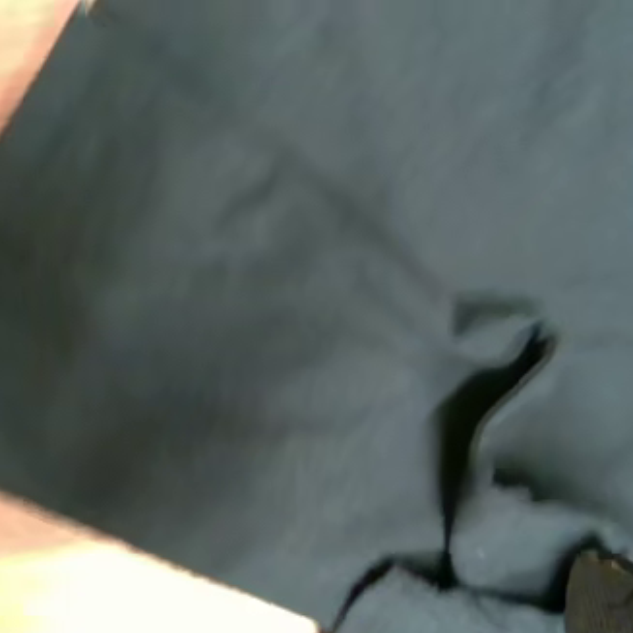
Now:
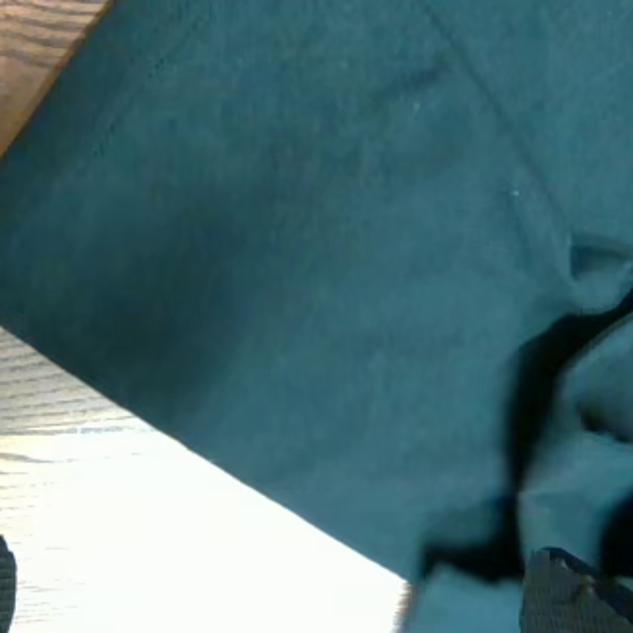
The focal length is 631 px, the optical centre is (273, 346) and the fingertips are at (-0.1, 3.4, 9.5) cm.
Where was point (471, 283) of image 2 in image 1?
[364, 359]
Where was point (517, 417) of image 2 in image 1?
[450, 474]
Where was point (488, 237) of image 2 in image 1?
[366, 314]
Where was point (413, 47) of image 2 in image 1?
[243, 168]
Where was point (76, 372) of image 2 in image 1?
[7, 489]
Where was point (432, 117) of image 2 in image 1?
[280, 220]
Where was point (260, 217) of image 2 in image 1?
[144, 335]
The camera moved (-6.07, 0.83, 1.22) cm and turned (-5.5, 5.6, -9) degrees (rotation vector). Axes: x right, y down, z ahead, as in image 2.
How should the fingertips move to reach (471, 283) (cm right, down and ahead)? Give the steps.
Same point in image 1: (364, 359)
Lens distortion: small
With the camera's turn undone = (364, 359) rotated by (5.5, -5.6, 9) degrees = (304, 308)
Shift in x = 304 - 471 = -167 px
Pixels from centre = 304 - 273 = 31 px
Depth = (focal length * move right - pixels from centre * move ahead) / shift = (631 * (-6.07) - 31 * 1.22) / (-167) = (-3830.17 - 37.82) / (-167) = -3867.99 / (-167) = 23.2 cm
Right of the camera = (x - centre x) * depth / focal length = (471 - 273) * 23.2 / 631 = 7.3 cm
Down from the camera = (y - centre y) * depth / focal length = (283 - 346) * 23.2 / 631 = -2.3 cm
Offset = (right, down, depth) - fingertips = (7.3, -2.3, 23.2) - (-0.1, 3.4, 9.5) = (7.4, -5.7, 13.7) cm
Between the fingers? no
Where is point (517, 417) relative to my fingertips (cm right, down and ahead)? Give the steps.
Same point in image 1: (450, 474)
Lens distortion: small
With the camera's turn undone = (450, 474) rotated by (5.5, -5.6, 9) degrees = (366, 430)
Shift in x = 366 - 517 = -151 px
Pixels from centre = 366 - 273 = 93 px
Depth = (focal length * move right - pixels from centre * move ahead) / shift = (631 * (-6.07) - 93 * 1.22) / (-151) = (-3830.17 - 113.46) / (-151) = -3943.63 / (-151) = 26.1 cm
Right of the camera = (x - centre x) * depth / focal length = (517 - 273) * 26.1 / 631 = 10.1 cm
Down from the camera = (y - centre y) * depth / focal length = (417 - 346) * 26.1 / 631 = 2.9 cm
Offset = (right, down, depth) - fingertips = (10.1, 2.9, 26.1) - (-0.1, 3.4, 9.5) = (10.2, -0.5, 16.6) cm
Between the fingers? no
